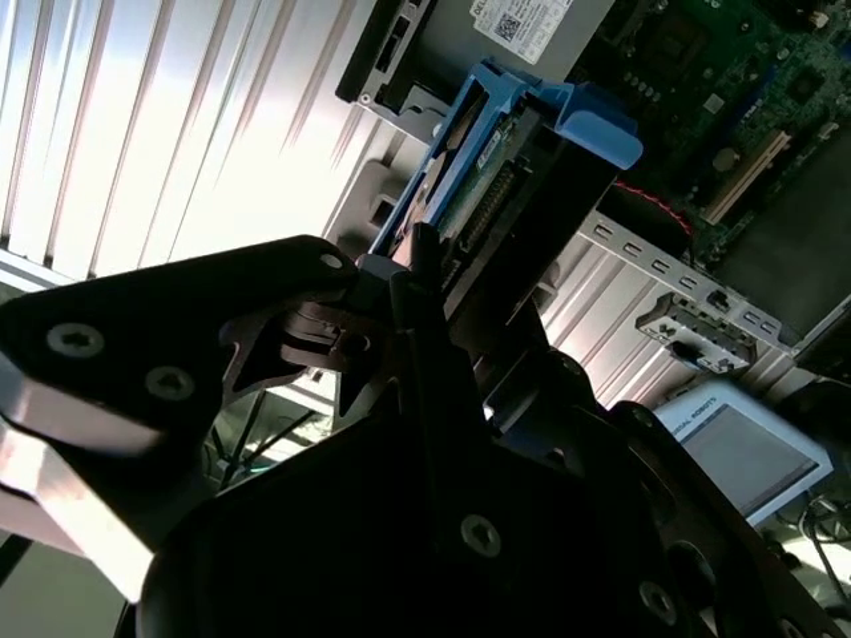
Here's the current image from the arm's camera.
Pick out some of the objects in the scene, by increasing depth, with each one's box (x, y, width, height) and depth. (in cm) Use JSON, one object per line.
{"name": "metal bracket", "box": [360, 86, 89, 60], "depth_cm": 26.9}
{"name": "metal bracket", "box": [578, 210, 220, 145], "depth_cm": 32.0}
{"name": "green motherboard", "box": [570, 0, 281, 270], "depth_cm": 41.1}
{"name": "white device with screen", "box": [654, 380, 178, 145], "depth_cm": 58.2}

